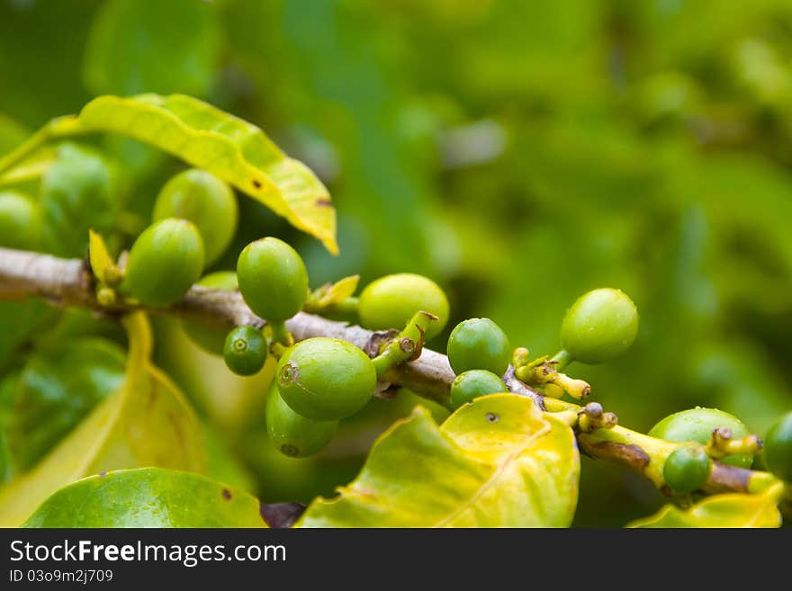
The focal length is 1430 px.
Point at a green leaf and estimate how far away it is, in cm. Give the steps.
Position in the image: (463, 472)
Edges: (309, 507), (576, 453)
Size in pixels = sqrt((576 - 309)^2 + (507 - 453)^2) = 272 px
True size ≈ 3.8 cm
Depth = focal length * true size / size in pixels = 1430 * 3.8 / 272 = 20.0 cm
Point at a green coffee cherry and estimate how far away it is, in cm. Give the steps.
Position in the image: (702, 430)
Edges: (661, 420), (752, 456)
Size in pixels = sqrt((752 - 661)^2 + (456 - 420)^2) = 98 px
True size ≈ 1.4 cm
Depth = focal length * true size / size in pixels = 1430 * 1.4 / 98 = 20.4 cm
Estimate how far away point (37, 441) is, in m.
0.291
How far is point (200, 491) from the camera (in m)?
0.224
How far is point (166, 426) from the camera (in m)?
0.268
